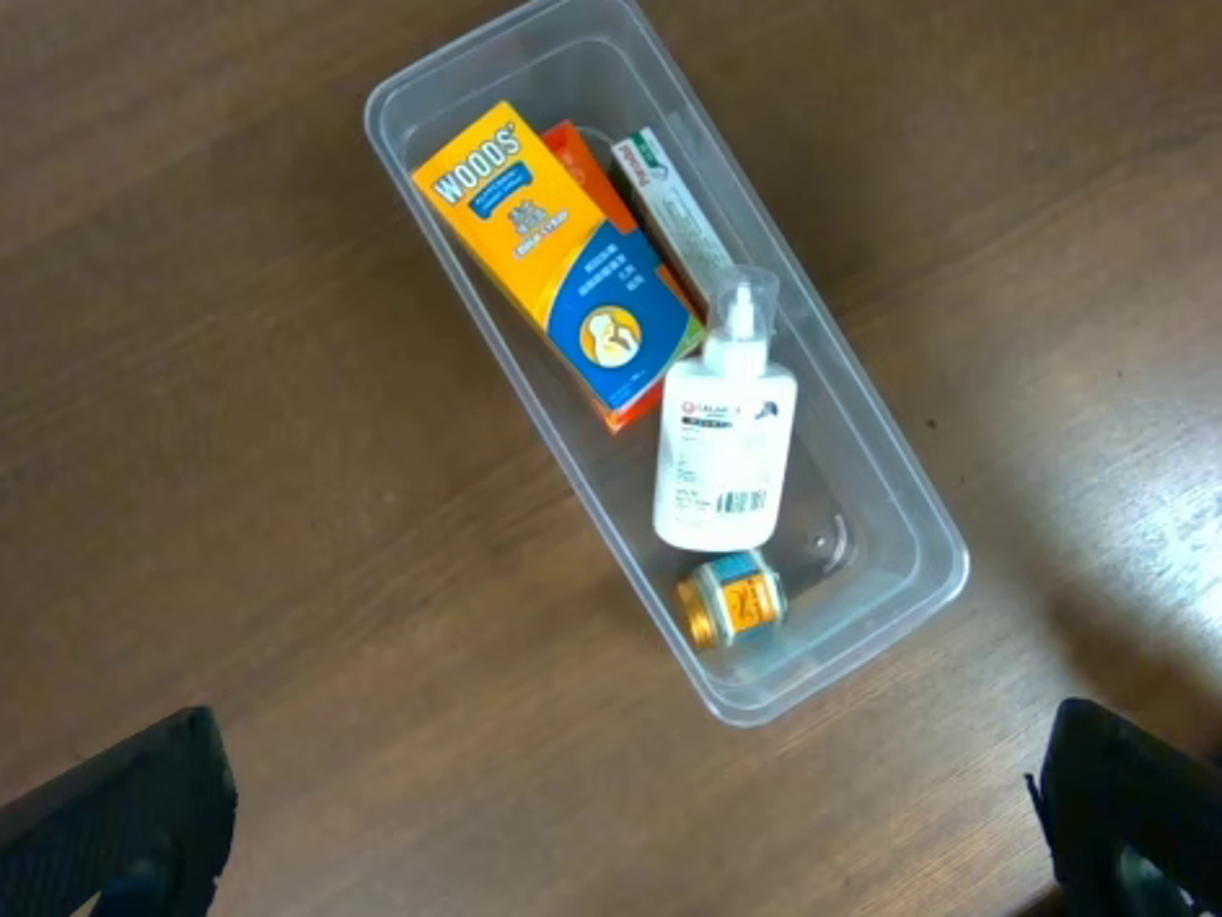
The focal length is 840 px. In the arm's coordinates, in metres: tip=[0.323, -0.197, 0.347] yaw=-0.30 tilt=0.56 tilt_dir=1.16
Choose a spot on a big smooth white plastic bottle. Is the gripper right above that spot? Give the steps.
Big smooth white plastic bottle: pixel (731, 389)
Spot straight below the gripper: (595, 580)
Error right in the image ~ 0.060 m
Error up in the image ~ 0.091 m
Image right, in the arm's axes = (cos(yaw), sin(yaw)) = (cos(-0.30), sin(-0.30)) = (0.955, -0.296)
Image up, in the arm's axes = (-sin(yaw), cos(yaw)) = (0.296, 0.955)
Move = error right * image right + error up * image up = 0.060 * (0.955, -0.296) + 0.091 * (0.296, 0.955) = (0.084, 0.069) m
Goal = tip + move = (0.323, -0.197) + (0.084, 0.069) = (0.407, -0.128) m
Length of the move = sqrt(0.084**2 + 0.069**2) = 0.109 m
Lined up (within 0.02 m)? 0.109 >= 0.02, so no
